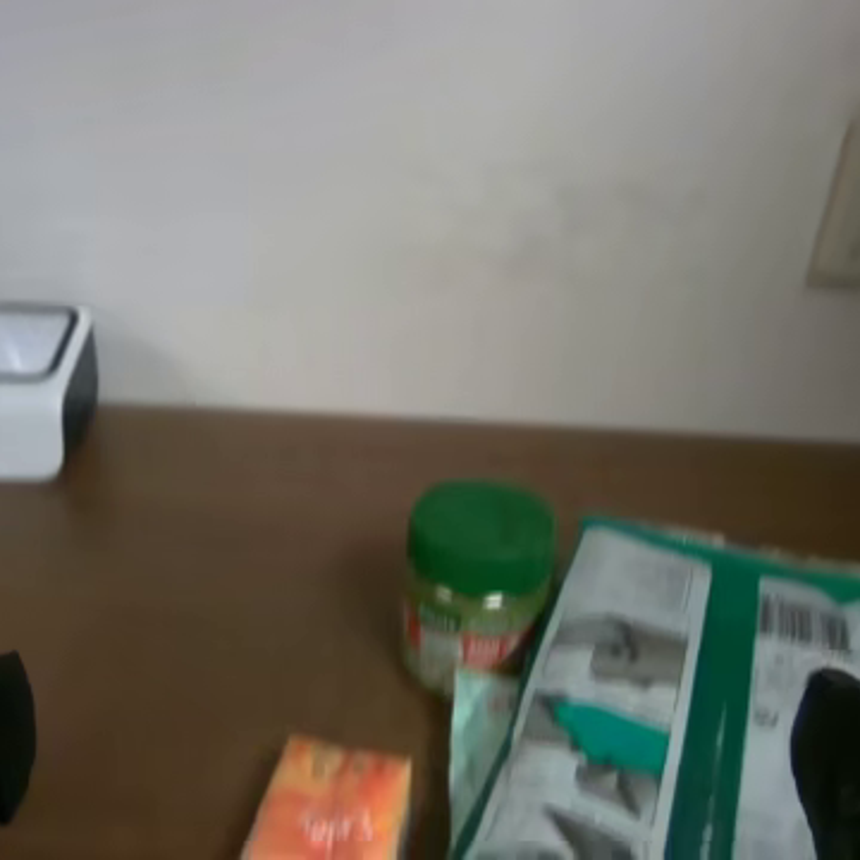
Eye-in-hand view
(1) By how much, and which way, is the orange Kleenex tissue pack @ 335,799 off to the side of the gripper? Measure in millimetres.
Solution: left 22 millimetres
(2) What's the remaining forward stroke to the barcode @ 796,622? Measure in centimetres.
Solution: 19.1 centimetres
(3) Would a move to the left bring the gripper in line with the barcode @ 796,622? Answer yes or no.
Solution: no
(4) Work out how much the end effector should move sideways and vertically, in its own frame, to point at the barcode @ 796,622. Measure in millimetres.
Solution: right 168 millimetres; down 138 millimetres
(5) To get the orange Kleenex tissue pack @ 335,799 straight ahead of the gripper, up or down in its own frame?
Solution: down
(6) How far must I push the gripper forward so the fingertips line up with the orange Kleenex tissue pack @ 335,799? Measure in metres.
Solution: 0.122 metres
